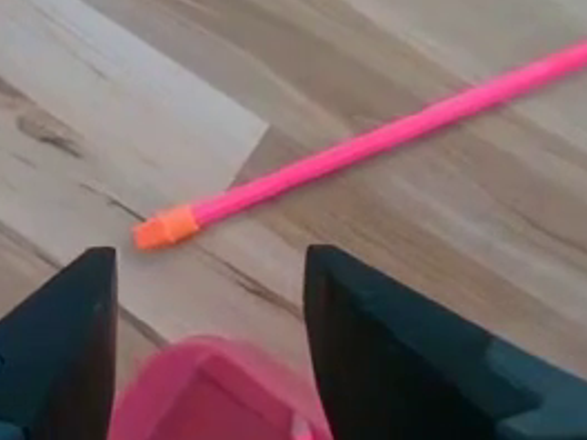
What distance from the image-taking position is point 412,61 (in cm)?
26.6

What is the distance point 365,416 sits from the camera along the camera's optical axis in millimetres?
89

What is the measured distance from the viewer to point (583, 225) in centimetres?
26.3

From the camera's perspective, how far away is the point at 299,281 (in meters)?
0.268

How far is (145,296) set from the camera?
0.891 ft

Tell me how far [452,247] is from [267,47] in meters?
0.097

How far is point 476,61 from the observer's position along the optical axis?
0.265m

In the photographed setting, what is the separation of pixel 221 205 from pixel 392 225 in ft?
0.199

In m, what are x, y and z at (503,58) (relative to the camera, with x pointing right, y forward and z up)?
(0.071, 0.264, 0.057)

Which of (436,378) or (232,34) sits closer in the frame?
(436,378)

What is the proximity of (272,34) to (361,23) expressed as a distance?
0.032 m

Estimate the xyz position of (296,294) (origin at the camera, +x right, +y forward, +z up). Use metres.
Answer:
(0.000, 0.268, -0.026)

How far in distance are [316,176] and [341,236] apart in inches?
0.91

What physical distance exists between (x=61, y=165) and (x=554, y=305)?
0.183m

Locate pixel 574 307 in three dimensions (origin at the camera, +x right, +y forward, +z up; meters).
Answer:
(0.090, 0.263, -0.028)

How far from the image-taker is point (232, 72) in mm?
270

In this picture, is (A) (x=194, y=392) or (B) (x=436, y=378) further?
(A) (x=194, y=392)

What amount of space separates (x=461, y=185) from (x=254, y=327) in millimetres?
88

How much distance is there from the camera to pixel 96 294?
0.280 ft

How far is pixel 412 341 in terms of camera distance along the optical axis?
0.260 ft
